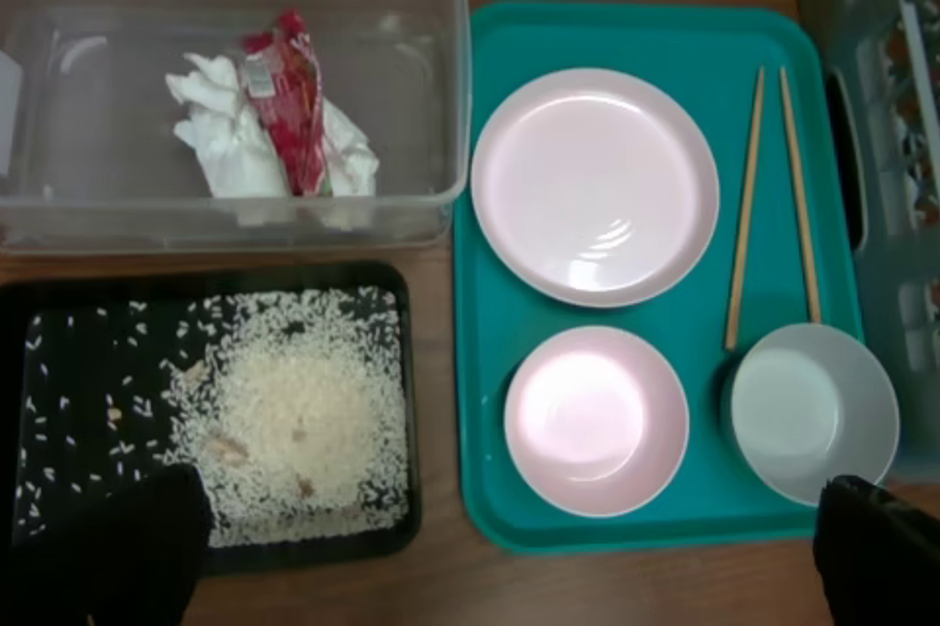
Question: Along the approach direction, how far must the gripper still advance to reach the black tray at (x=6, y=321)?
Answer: 27.8 cm or so.

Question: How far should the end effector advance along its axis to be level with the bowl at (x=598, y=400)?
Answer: 29.6 cm forward.

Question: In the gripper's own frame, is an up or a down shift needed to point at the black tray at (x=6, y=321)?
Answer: The gripper should go down.

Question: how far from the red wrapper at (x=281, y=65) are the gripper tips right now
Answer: Distance is 42.1 cm.

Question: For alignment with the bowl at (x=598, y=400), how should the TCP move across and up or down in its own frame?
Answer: The gripper should go 5.9 cm to the right and 20.6 cm down.

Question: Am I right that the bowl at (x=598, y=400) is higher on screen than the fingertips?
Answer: Yes.

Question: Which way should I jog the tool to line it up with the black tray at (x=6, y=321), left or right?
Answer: Left!

